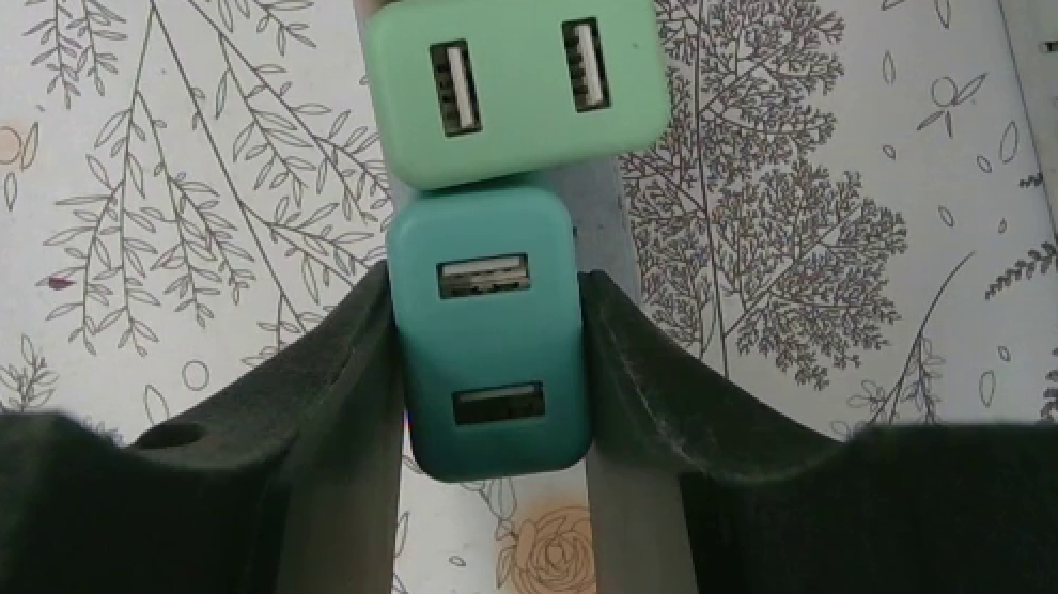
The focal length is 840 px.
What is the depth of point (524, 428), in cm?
11.9
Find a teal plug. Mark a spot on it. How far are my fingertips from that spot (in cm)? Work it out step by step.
Where the fingertips would meet: at (496, 286), depth ≈ 14.9 cm
Teal plug: at (481, 257), depth ≈ 11.7 cm
Ahead = object depth - fingertip depth = 11.7 - 14.9 = -3.2 cm
Right of the fingertips ≈ -0.2 cm
Down from the fingertips ≈ -0.8 cm
Distance = sqrt(ahead^2 + right^2 + down^2) = sqrt((-3.2)^2 + (-0.2)^2 + (-0.8)^2) = 3.3 cm
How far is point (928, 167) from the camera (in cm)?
19.9
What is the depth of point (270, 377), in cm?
9.3
